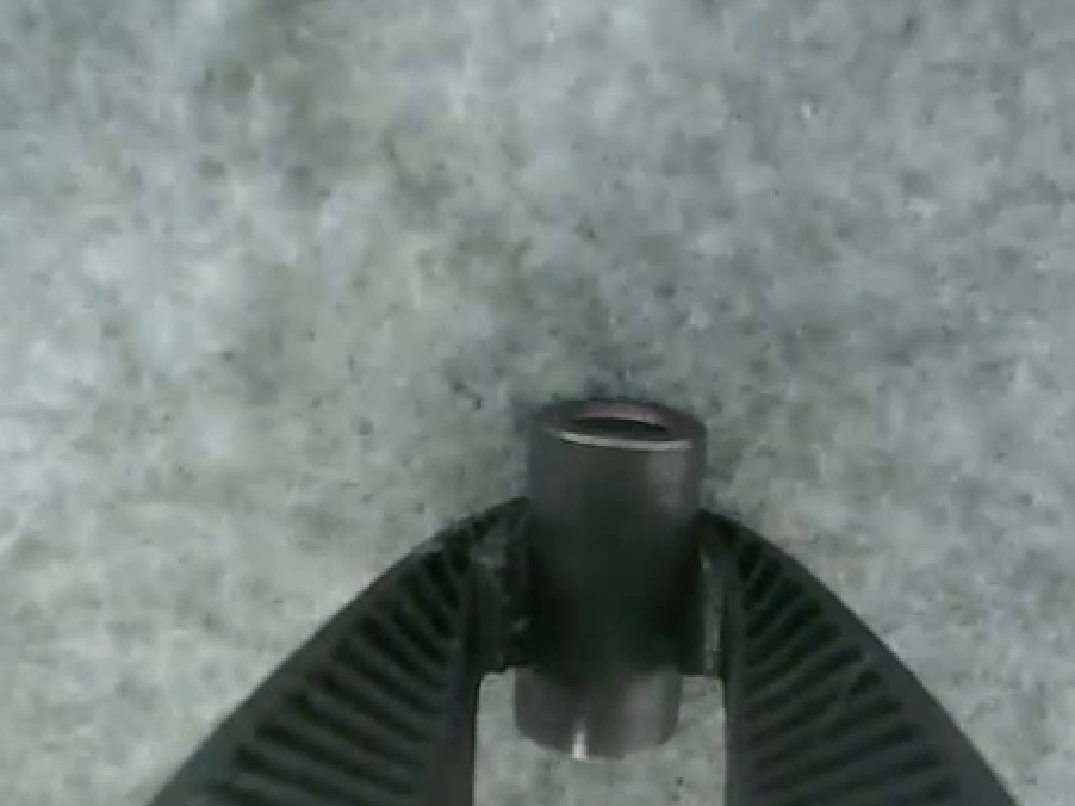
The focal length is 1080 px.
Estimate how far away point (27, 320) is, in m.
0.115
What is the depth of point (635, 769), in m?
0.126
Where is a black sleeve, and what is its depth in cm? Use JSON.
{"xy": [609, 497], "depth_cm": 10.6}
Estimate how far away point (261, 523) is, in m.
0.119
